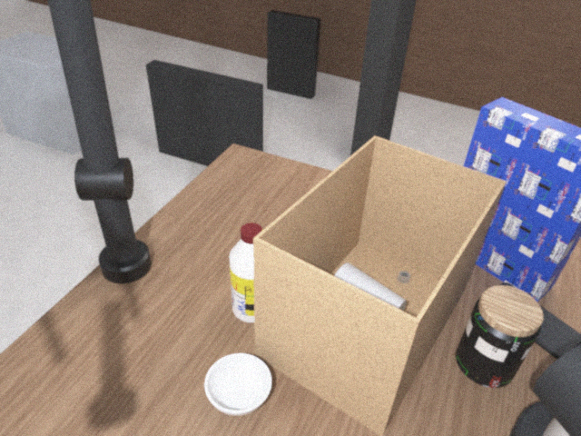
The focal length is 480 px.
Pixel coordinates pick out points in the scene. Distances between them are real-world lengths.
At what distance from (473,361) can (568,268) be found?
13.24 inches

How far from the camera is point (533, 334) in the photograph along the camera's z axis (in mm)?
591

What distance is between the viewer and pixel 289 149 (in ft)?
8.66

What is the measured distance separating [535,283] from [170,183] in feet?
6.16

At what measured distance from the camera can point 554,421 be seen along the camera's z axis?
54.3 centimetres

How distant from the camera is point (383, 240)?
830 mm

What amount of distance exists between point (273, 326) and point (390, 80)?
188.4 centimetres

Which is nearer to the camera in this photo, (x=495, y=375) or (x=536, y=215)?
(x=495, y=375)

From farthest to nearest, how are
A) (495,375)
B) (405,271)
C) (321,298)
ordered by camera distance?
(405,271) → (495,375) → (321,298)

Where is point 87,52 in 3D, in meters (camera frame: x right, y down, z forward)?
(-0.245, -0.200, 0.580)

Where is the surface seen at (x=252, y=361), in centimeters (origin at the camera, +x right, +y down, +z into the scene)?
(-5.0, 19.2, 64.1)

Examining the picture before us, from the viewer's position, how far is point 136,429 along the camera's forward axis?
1.938 feet

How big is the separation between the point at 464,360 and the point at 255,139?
5.681 ft

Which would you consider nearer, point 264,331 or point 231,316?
point 264,331

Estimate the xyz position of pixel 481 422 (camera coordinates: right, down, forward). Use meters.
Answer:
(0.244, 0.262, 0.614)

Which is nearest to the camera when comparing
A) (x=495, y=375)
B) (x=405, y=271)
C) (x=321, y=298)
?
(x=321, y=298)

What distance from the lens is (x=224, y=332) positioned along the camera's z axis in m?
0.71

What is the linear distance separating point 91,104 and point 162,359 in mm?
353

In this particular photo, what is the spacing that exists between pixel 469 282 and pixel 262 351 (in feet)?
1.24

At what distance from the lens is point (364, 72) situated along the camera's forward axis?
2.17 meters

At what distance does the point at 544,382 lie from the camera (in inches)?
20.18

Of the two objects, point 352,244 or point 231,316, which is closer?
point 231,316

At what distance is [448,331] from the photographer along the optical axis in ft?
2.38
